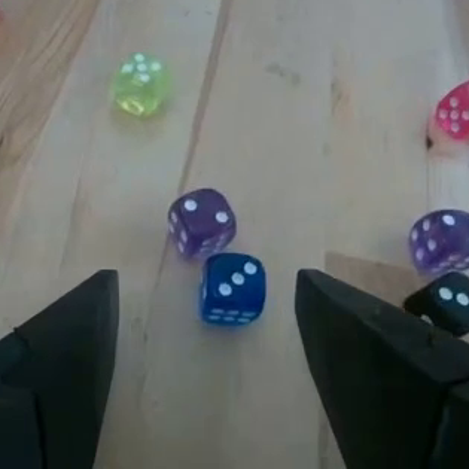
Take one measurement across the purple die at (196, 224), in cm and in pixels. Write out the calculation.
True span ≈ 1.6 cm
Opposite edges: (172, 236), (231, 208)
Span in pixels = √((231 − 172)² + (236 − 208)²) = 65 px
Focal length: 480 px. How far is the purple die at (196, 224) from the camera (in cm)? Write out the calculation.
Depth = focal length × true span ÷ span in pixels = 480 × 1.6 ÷ 65 = 11.8 cm
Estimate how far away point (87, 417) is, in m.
0.079
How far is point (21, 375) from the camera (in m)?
0.061
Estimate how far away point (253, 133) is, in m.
0.151
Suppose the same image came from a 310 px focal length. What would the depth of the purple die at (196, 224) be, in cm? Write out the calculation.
Depth = focal length × true span ÷ span in pixels = 310 × 1.6 ÷ 65 = 7.6 cm
